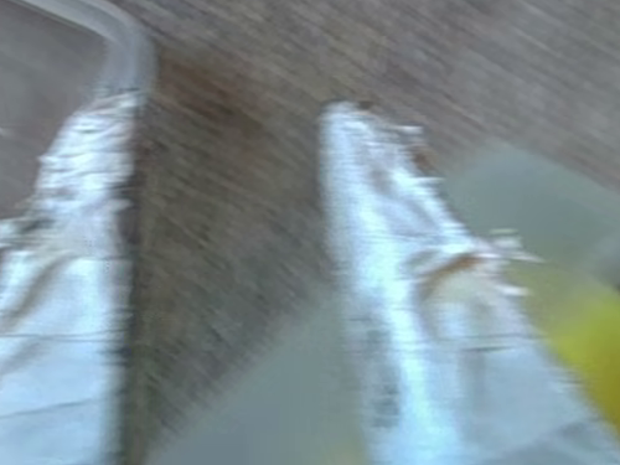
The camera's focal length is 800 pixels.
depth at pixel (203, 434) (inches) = 9.7
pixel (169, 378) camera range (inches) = 9.4
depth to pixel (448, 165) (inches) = 8.8
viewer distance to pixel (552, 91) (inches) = 8.8
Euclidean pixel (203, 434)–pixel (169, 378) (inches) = 0.8
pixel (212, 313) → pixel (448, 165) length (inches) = 3.1
